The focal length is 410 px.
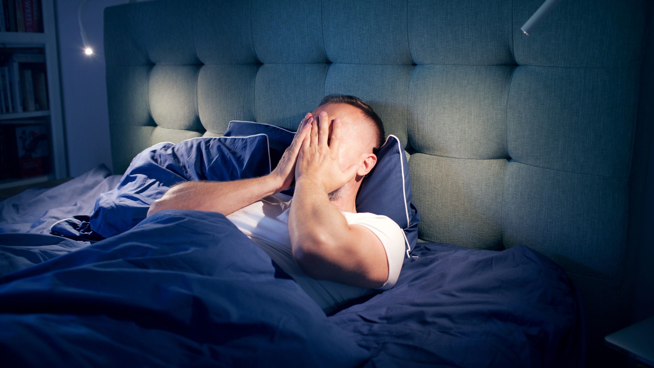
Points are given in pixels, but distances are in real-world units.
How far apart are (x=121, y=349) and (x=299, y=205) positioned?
560mm

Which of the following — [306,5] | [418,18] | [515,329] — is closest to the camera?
[515,329]

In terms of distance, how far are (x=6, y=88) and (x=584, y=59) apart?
9.08ft

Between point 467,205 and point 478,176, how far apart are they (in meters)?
0.09

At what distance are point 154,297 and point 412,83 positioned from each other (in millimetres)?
947

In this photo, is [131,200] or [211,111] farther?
[211,111]

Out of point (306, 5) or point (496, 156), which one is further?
point (306, 5)

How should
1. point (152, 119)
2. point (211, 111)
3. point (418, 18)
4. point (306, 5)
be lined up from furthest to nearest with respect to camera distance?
point (152, 119) > point (211, 111) > point (306, 5) > point (418, 18)

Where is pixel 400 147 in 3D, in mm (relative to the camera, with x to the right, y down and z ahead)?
(229, -113, 1267)

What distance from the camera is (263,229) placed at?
120 cm

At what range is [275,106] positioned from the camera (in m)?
1.59

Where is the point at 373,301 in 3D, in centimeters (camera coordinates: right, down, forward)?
(12, 29, 102)

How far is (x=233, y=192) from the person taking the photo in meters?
1.25

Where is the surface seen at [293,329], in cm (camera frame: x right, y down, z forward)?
(-6, 26, 72)

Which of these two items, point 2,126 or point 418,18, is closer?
point 418,18

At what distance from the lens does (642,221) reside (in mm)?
1037

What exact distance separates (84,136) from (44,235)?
73.0 inches

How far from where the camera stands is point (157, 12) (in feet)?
6.40

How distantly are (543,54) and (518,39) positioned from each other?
0.07m

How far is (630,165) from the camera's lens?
951 millimetres

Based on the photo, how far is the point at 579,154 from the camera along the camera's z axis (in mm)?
993

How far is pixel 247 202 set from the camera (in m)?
1.25

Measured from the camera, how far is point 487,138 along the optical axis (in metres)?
1.15
